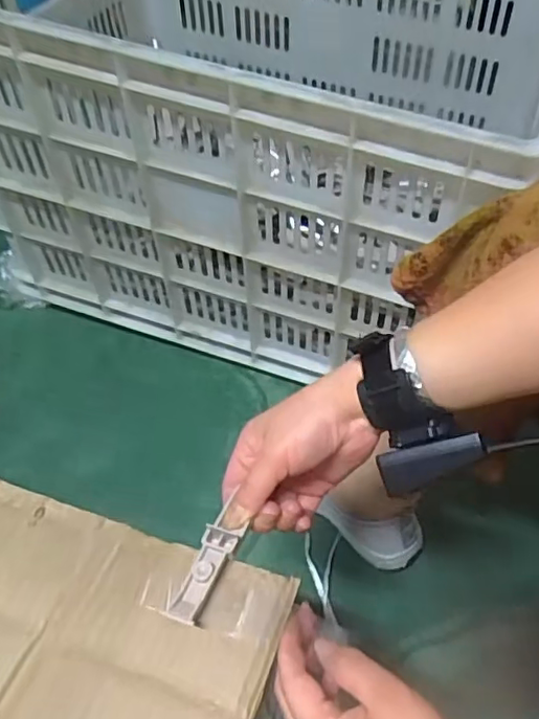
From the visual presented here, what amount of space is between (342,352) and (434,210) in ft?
0.85

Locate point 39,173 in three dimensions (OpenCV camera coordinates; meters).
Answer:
(-0.271, -0.224, 0.787)

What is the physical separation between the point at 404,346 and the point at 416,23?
2.484ft

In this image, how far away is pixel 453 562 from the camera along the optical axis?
0.67m

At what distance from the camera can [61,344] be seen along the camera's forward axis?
931mm

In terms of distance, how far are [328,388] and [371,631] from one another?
380 mm

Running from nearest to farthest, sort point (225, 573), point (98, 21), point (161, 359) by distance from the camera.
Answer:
point (225, 573)
point (161, 359)
point (98, 21)

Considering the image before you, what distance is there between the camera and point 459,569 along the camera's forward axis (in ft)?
2.16

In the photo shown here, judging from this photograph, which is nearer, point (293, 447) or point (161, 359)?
point (293, 447)

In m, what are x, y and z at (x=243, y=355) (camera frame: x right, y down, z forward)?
(-0.030, -0.004, 0.853)

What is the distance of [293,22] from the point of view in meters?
1.00

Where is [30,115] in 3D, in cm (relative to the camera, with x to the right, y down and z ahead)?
(-24.7, -25.9, 69.5)

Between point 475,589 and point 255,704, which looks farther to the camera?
point 475,589

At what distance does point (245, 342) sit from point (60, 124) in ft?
1.09

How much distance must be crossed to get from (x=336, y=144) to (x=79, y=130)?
1.008 feet

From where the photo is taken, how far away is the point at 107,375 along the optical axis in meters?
0.89

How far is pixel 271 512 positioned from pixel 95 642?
0.12 meters

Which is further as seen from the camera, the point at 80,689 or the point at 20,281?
the point at 20,281

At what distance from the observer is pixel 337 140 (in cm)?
53.4

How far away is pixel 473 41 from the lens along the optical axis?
2.884ft

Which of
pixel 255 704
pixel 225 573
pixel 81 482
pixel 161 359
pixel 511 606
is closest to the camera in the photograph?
pixel 255 704

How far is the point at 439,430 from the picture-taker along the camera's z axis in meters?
0.37

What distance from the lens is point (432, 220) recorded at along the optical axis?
0.55 m
